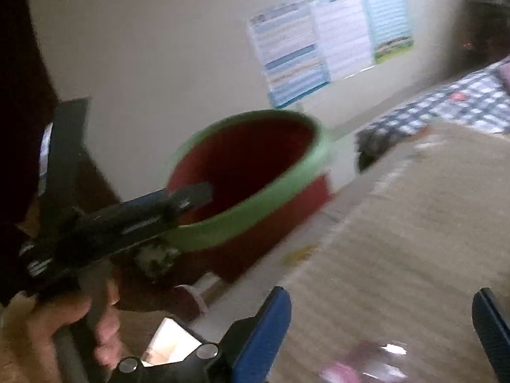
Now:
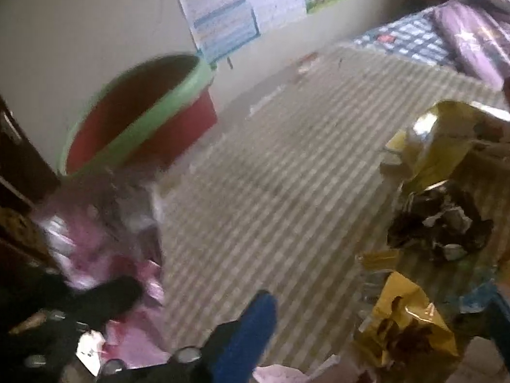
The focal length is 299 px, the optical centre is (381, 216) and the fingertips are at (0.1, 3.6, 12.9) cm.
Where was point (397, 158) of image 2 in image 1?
out of view
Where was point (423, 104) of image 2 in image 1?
out of view
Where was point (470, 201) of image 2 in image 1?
out of view
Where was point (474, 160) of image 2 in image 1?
out of view
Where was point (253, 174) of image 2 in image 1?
[395, 254]
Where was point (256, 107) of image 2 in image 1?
[383, 183]
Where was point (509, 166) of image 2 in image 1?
out of view
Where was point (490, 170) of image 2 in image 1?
out of view
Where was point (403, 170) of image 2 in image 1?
out of view
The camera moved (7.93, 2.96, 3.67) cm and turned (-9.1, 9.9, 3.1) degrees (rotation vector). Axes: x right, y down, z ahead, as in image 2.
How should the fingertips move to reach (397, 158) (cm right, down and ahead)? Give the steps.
Match in image 1: out of view, so can't triangulate
Depth ≈ 19.4 cm
Right of the camera ≈ 1.1 cm
Down from the camera ≈ -3.9 cm
From the fingertips = (right, down, depth) − fingertips = (1.1, -3.9, 19.4) − (0.1, 3.6, 12.9) = (1.0, -7.5, 6.5) cm
Between the fingers? no
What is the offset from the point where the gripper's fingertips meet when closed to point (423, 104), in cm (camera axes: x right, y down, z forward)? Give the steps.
Match in image 1: out of view, so can't triangulate
Depth ≈ 28.0 cm
Right of the camera ≈ 4.1 cm
Down from the camera ≈ -11.2 cm
From the fingertips = (right, down, depth) − fingertips = (4.1, -11.2, 28.0) − (0.1, 3.6, 12.9) = (4.0, -14.8, 15.1) cm
Between the fingers? no
